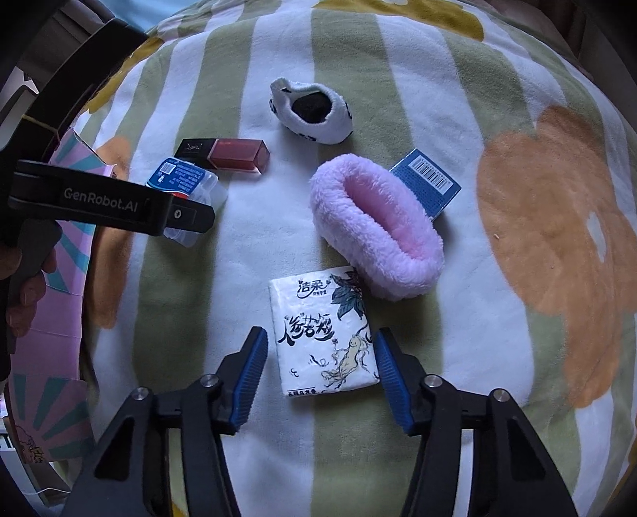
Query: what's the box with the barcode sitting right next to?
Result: the fluffy pink thing
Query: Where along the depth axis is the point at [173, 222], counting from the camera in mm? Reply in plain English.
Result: 104 mm, roughly.
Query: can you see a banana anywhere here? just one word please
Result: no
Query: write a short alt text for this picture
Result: a black gripper reaches over a striped, flowery bed cover with a few small items scattered on it.
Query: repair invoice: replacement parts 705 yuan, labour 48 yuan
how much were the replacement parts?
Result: 705 yuan
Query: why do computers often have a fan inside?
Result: it moves air around to keep the parts from getting too hot.
